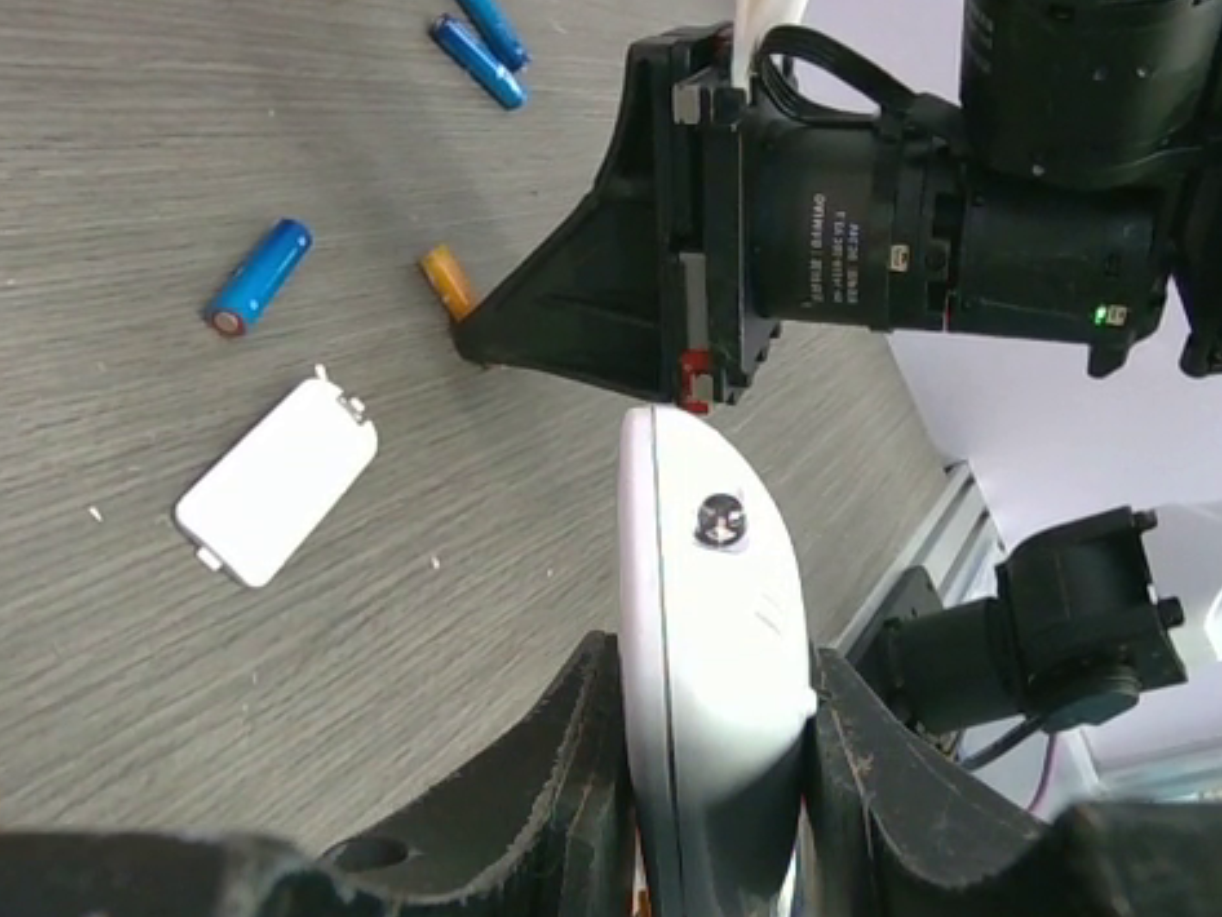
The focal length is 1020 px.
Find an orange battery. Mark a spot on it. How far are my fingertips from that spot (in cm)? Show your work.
Where the fingertips would meet: pixel (718, 664), depth ≈ 14.9 cm
Orange battery: pixel (443, 275), depth ≈ 32.8 cm
Ahead = object depth - fingertip depth = 32.8 - 14.9 = 17.9 cm
Right of the fingertips ≈ -9.3 cm
Down from the fingertips ≈ -10.4 cm
Straight-line distance = √(ahead² + right² + down²) = √(17.9² + (-9.3)² + (-10.4)²) = 22.7 cm
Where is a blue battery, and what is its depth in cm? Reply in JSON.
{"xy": [259, 277], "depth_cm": 26.1}
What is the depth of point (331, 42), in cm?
32.8
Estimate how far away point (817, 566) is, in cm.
51.7
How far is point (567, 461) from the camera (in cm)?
36.5
